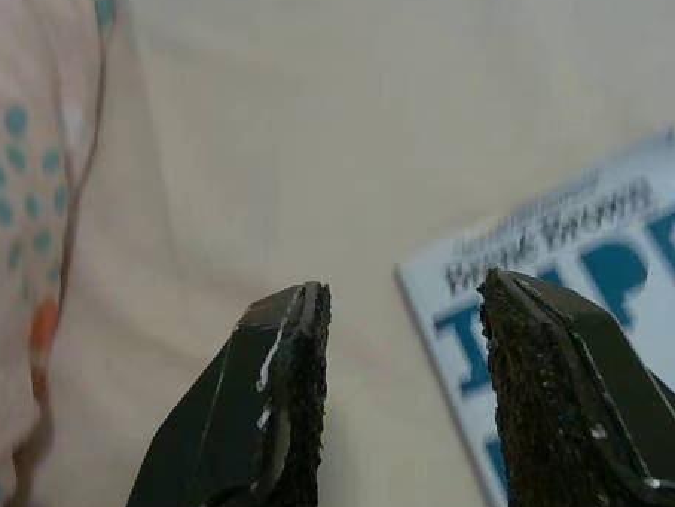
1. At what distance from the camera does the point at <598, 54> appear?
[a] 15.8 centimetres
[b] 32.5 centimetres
b
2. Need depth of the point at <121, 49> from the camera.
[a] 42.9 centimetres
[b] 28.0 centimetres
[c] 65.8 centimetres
a
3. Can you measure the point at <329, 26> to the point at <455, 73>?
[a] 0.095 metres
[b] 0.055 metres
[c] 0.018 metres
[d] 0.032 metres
a
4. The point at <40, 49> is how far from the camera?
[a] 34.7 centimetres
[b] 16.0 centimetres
a
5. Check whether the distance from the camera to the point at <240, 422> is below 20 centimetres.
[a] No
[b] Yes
b
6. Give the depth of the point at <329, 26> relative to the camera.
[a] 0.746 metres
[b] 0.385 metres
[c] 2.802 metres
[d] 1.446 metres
b
